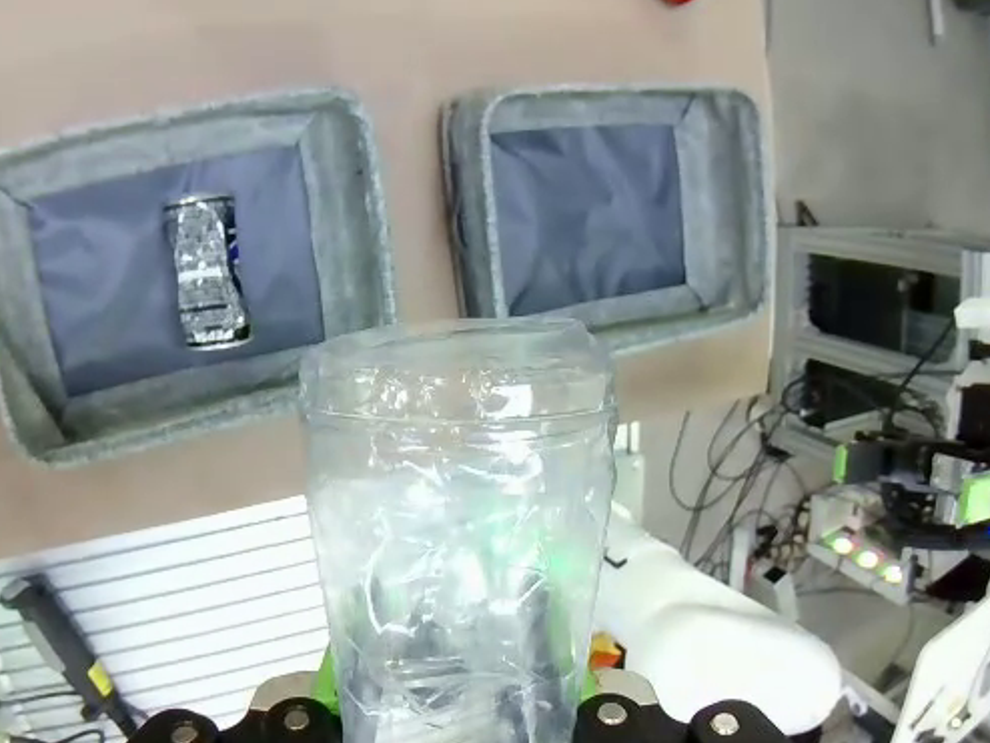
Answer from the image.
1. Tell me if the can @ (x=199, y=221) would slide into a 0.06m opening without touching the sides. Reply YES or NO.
YES
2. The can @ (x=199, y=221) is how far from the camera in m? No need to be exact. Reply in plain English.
The camera's distance to the can @ (x=199, y=221) comes out to 0.48m.
